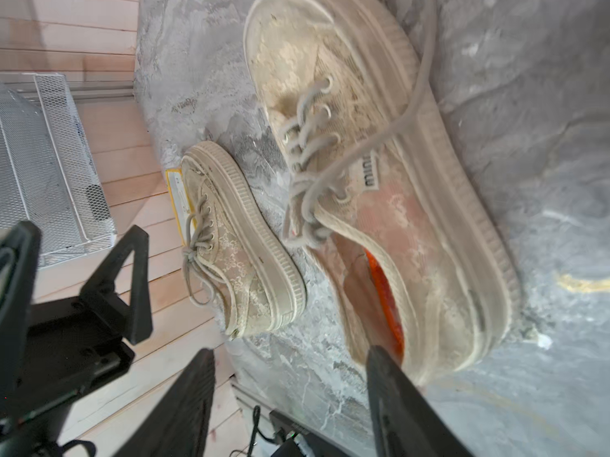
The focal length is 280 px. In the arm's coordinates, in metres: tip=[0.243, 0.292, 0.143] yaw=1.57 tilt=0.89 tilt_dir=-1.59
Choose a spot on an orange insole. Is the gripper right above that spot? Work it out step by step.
Orange insole: at (384, 297)
Going straight down, the gripper lands at: (399, 282)
Offset right in the image ~ -0.018 m
Offset up in the image ~ -0.035 m
Image right, in the arm's axes = (cos(yaw), sin(yaw)) = (cos(1.57), sin(1.57)) = (0.001, 1.000)
Image up, in the arm's axes = (-sin(yaw), cos(yaw)) = (-1.000, 0.001)
Move = offset right * image right + offset up * image up = -0.018 * (0.001, 1.000) + (-0.035) * (-1.000, 0.001) = (0.035, -0.018) m
Goal = tip + move = (0.243, 0.292) + (0.035, -0.018) = (0.278, 0.274) m
Distance to move = sqrt(0.035**2 + (-0.018)**2) = 0.039 m
Lined up (within 0.02 m)? 0.039 >= 0.02, so no
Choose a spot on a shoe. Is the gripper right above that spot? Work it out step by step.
Shoe: at (384, 155)
Going straight down, the gripper lands at: (399, 282)
Offset right in the image ~ -0.031 m
Offset up in the image ~ 0.047 m
Image right, in the arm's axes = (cos(yaw), sin(yaw)) = (cos(1.57), sin(1.57)) = (0.001, 1.000)
Image up, in the arm's axes = (-sin(yaw), cos(yaw)) = (-1.000, 0.001)
Move = offset right * image right + offset up * image up = -0.031 * (0.001, 1.000) + 0.047 * (-1.000, 0.001) = (-0.047, -0.031) m
Goal = tip + move = (0.243, 0.292) + (-0.047, -0.031) = (0.196, 0.261) m
Distance to move = sqrt((-0.047)**2 + (-0.031)**2) = 0.056 m
Lined up (within 0.02 m)? 0.056 >= 0.02, so no
